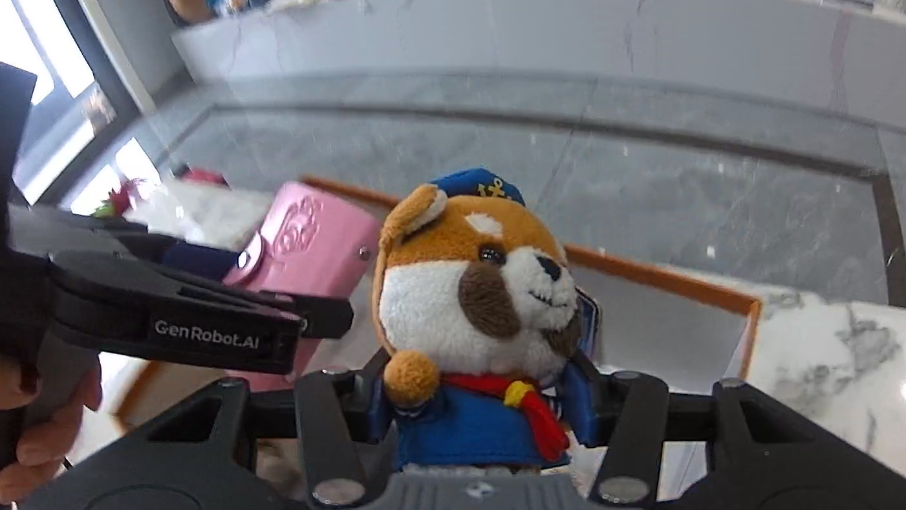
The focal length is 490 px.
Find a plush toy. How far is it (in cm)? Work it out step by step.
Location: (474, 292)
Edge pixels: (375, 322), (580, 322)
Size in the image = 580 - 375 = 205 px
Actual size ≈ 4.8 cm
Distance = focal length × actual size / size in the image = 490 × 4.8 / 205 = 11.5 cm
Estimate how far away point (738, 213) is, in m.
0.863
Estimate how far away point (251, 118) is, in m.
1.620
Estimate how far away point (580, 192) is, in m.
0.992
